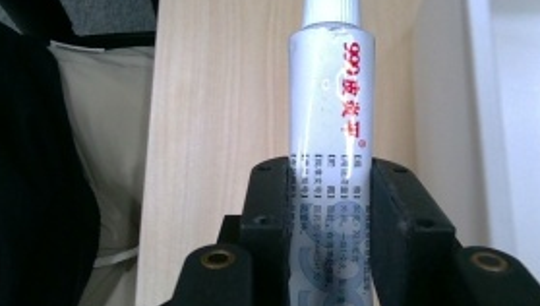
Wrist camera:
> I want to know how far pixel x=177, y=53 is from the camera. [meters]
Roughly 0.297 m from the viewpoint.
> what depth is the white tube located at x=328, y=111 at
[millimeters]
Its depth is about 102 mm.
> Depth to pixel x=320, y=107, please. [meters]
Roughly 0.103 m.
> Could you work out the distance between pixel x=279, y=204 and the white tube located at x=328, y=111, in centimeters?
Roughly 3.0 cm.
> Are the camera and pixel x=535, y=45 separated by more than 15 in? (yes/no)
no
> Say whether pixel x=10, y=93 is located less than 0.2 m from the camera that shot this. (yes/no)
no
